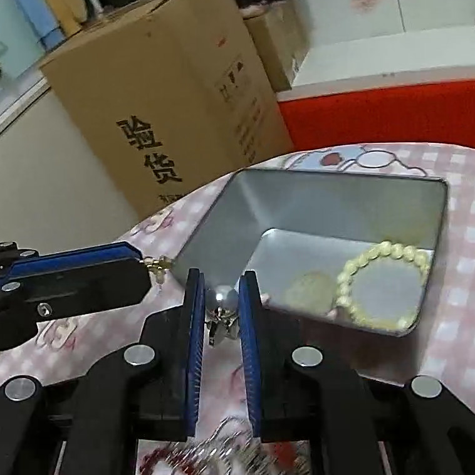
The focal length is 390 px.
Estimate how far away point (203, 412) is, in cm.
20.8
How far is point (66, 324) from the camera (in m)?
0.315
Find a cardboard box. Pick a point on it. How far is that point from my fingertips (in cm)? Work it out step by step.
Where the fingertips would meet: pixel (221, 291), depth ≈ 12.9 cm
Cardboard box: pixel (165, 89), depth ≈ 81.3 cm
Ahead = object depth - fingertip depth = 81.3 - 12.9 = 68.4 cm
Right of the fingertips ≈ -11.5 cm
Down from the fingertips ≈ -24.1 cm
Distance = √(ahead² + right² + down²) = √(68.4² + (-11.5)² + (-24.1)²) = 73.4 cm
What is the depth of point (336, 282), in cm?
23.7
